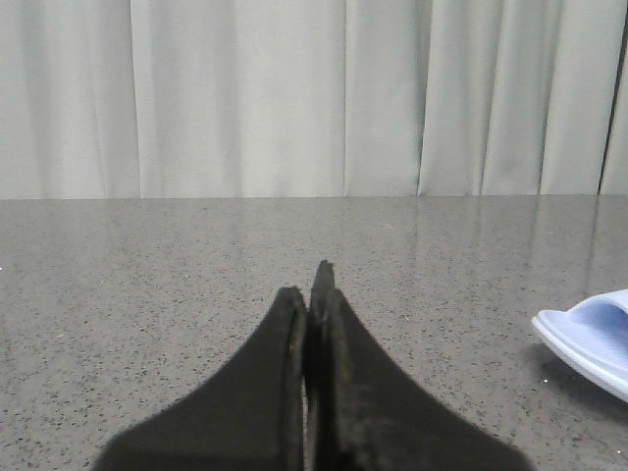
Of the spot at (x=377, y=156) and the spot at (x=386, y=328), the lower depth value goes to the spot at (x=386, y=328).
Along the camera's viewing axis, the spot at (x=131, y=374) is twelve inches out.
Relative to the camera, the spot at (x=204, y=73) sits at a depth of twenty-seven inches.
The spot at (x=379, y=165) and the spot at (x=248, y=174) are eight inches apart.
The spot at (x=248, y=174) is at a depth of twenty-nine inches.
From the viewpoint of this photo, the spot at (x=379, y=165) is twenty-nine inches away.
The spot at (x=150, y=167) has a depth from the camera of twenty-nine inches.
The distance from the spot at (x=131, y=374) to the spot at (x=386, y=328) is seven inches.
